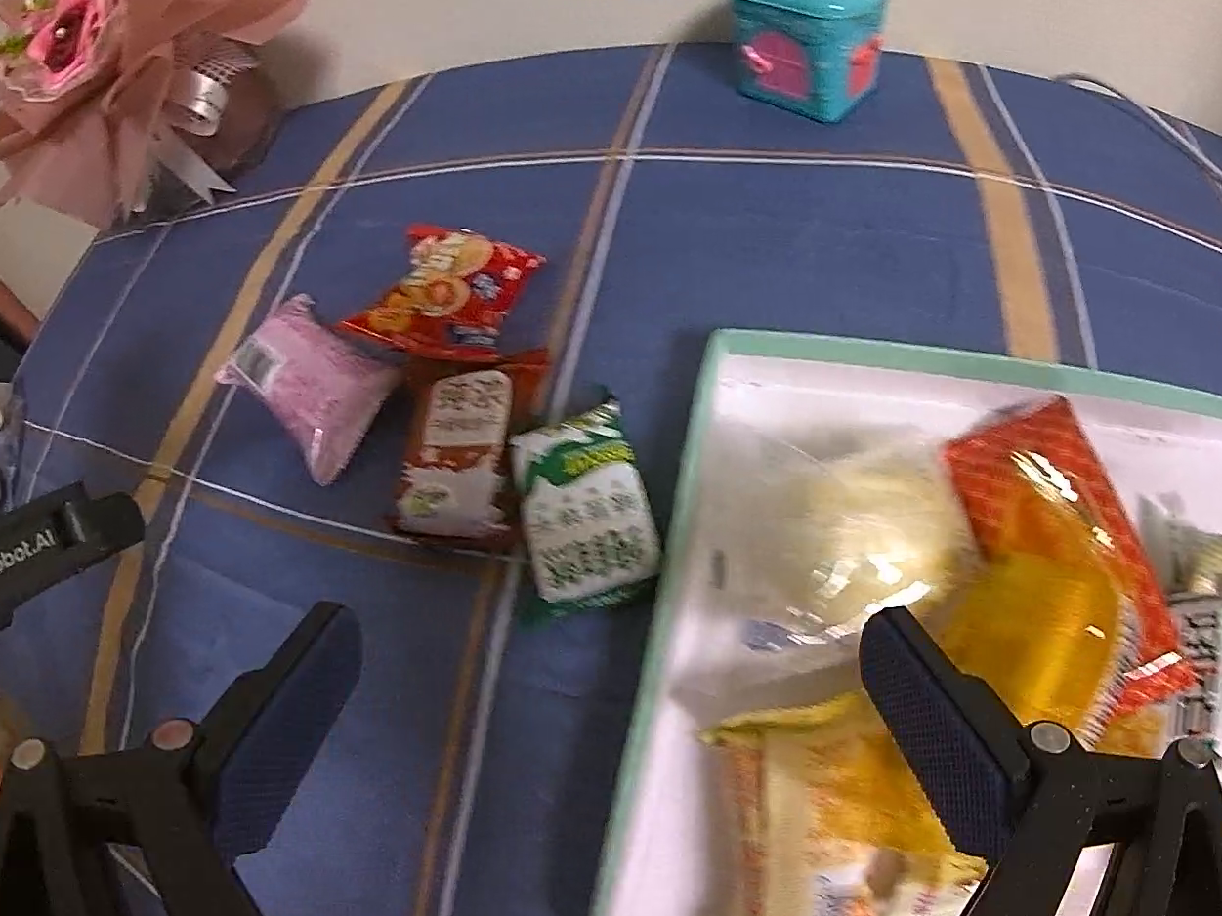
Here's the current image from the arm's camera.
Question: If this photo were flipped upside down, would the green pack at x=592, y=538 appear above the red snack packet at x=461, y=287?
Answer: yes

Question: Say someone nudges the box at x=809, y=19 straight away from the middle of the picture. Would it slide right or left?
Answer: right

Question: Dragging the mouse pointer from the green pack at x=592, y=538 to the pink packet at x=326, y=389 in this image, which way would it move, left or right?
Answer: left

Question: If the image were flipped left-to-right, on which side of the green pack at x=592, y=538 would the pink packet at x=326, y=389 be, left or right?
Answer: right

